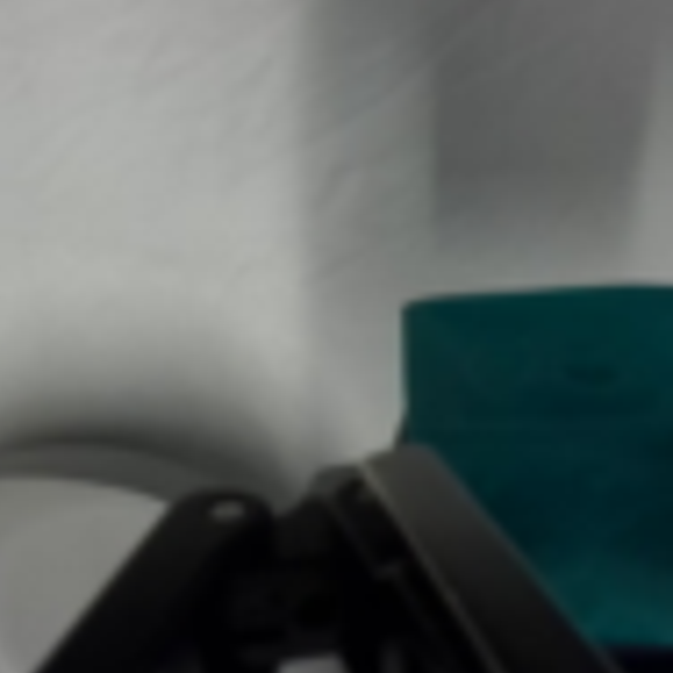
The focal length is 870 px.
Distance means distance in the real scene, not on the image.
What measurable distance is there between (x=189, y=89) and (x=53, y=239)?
0.06 m

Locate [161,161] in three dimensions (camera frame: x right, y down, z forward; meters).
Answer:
(-0.052, -0.052, 0.258)

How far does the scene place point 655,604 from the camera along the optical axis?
118mm

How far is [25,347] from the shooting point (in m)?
0.28

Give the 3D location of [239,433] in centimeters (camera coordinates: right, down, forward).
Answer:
(-3.1, 3.1, 28.2)

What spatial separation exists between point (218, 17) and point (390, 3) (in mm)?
49

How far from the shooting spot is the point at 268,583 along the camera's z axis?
0.11m

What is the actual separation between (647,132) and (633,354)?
0.14 m

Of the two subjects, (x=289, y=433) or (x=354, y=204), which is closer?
(x=354, y=204)

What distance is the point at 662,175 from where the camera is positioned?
0.25 metres

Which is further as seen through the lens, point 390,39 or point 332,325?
point 332,325

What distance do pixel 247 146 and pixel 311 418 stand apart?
0.09 meters

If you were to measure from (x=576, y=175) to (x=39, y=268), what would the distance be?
165 millimetres

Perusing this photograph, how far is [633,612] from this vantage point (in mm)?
119

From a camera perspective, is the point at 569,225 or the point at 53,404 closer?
the point at 569,225

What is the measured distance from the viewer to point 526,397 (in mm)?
125

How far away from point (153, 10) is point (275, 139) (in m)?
0.05

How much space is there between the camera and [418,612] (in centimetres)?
8.8

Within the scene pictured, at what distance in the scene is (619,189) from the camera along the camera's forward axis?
0.25 meters

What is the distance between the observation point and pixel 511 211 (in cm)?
25.8

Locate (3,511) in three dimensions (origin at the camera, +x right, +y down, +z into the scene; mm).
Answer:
(-104, 55, 281)
